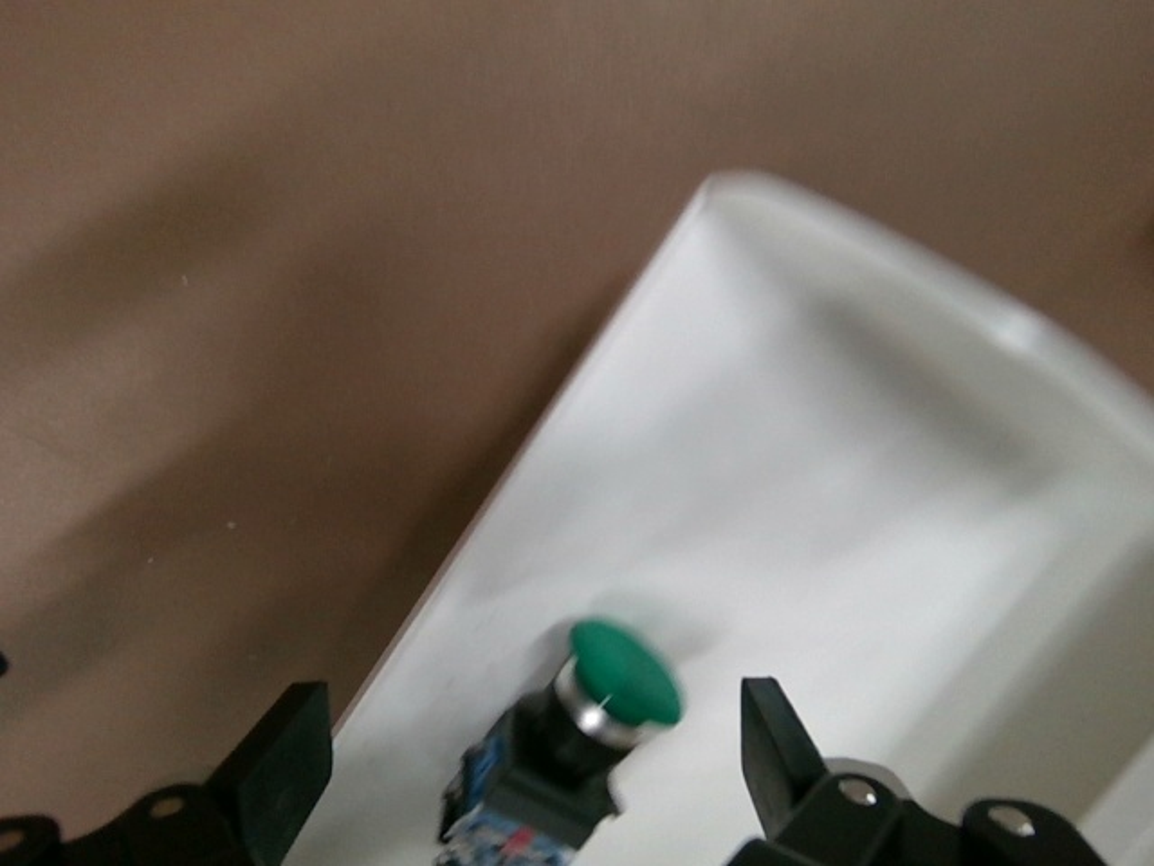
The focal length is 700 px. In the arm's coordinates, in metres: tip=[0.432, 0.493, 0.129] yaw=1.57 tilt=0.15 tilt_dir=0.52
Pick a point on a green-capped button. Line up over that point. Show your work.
Green-capped button: at (622, 675)
Spot straight below the gripper: (531, 601)
Error right in the image: about 0.024 m
Error up in the image: about -0.011 m
Image right, in the arm's axes = (cos(yaw), sin(yaw)) = (cos(1.57), sin(1.57)) = (0.001, 1.000)
Image up, in the arm's axes = (-sin(yaw), cos(yaw)) = (-1.000, 0.001)
Move = error right * image right + error up * image up = 0.024 * (0.001, 1.000) + (-0.011) * (-1.000, 0.001) = (0.011, 0.024) m
Goal = tip + move = (0.432, 0.493) + (0.011, 0.024) = (0.443, 0.517) m
Distance to move = sqrt(0.011^2 + 0.024^2) = 0.026 m
Already lined up (within 0.02 m)? 0.026 >= 0.02, so no
